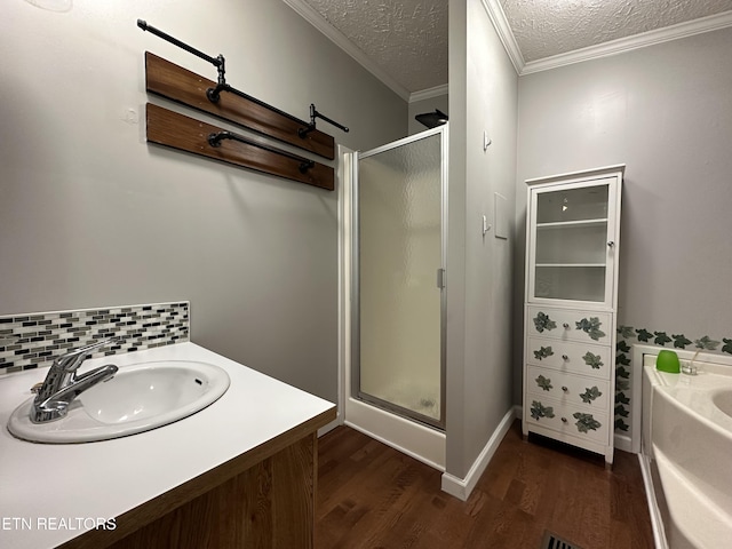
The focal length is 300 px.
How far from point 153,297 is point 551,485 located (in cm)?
213

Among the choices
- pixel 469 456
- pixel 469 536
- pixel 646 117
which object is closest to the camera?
pixel 469 536

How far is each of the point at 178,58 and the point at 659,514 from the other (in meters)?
2.83

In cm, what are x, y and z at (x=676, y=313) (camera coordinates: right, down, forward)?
(185, 24, 180)

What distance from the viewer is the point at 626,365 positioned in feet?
6.32

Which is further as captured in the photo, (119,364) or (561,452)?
(561,452)

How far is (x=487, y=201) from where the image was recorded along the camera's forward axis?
1.71 m

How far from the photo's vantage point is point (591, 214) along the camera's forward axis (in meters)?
1.92

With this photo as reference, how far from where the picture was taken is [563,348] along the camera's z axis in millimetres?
1867

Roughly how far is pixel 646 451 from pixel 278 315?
220 cm

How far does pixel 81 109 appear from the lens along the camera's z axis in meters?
1.01

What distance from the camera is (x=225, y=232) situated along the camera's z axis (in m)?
1.42

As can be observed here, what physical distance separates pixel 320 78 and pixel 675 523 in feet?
8.59

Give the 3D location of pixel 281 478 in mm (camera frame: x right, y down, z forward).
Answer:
(-181, 440, 650)

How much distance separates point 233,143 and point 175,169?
300 millimetres

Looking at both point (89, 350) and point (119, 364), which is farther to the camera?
point (119, 364)

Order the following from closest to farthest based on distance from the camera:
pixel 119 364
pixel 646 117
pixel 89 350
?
1. pixel 89 350
2. pixel 119 364
3. pixel 646 117

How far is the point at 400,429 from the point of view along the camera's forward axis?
188cm

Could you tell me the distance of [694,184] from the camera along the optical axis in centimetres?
175

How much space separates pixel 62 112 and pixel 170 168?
33 cm

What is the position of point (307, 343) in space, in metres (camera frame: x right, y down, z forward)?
(-0.36, 0.43, 1.86)

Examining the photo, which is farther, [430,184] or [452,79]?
[430,184]

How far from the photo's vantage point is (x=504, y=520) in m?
1.38
